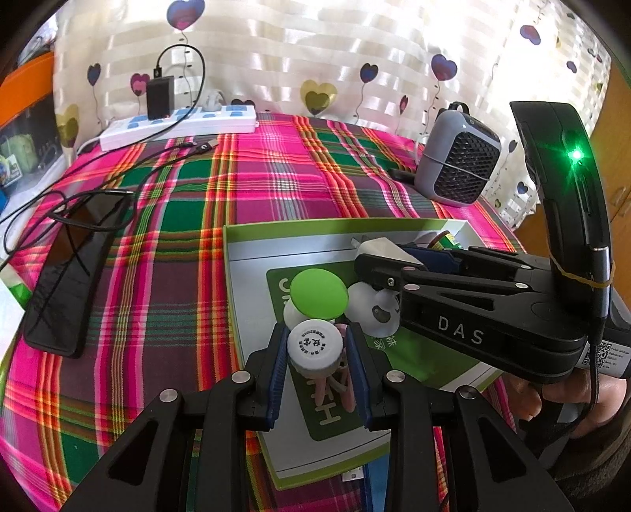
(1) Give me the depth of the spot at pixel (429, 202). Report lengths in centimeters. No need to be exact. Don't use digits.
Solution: Twenty-eight centimetres
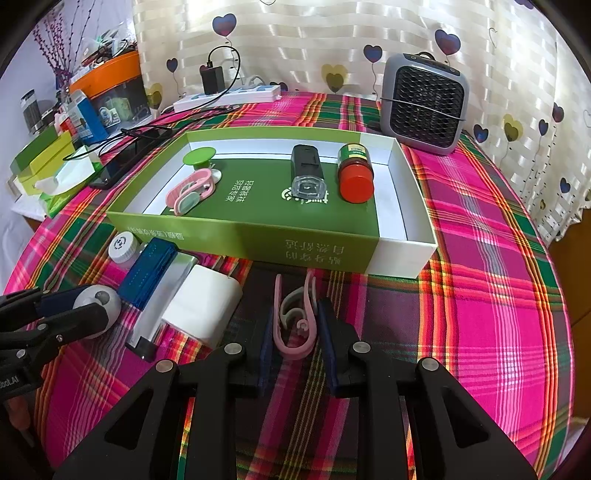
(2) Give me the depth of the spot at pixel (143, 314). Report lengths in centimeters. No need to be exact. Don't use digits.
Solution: Eleven centimetres
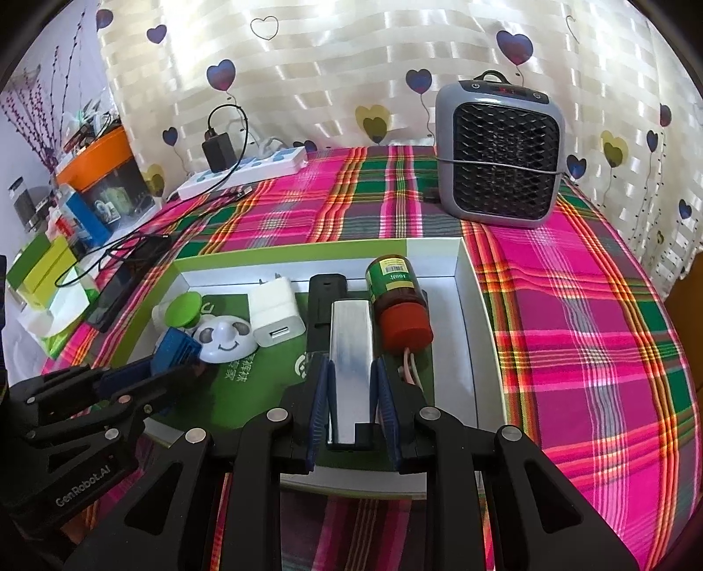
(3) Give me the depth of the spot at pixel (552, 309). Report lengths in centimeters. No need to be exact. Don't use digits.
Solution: Fifteen centimetres
